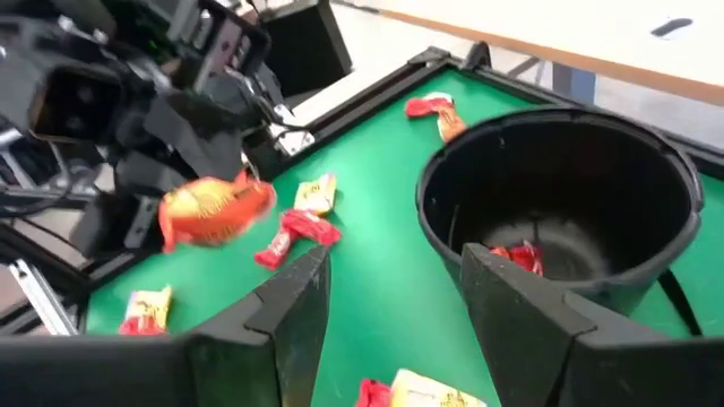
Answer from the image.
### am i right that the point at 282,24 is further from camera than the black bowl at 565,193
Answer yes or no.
Yes.

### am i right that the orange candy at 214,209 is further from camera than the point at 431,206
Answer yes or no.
No.

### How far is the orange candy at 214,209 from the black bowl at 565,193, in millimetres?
318 millimetres.

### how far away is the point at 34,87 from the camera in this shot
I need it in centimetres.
18.5 centimetres.

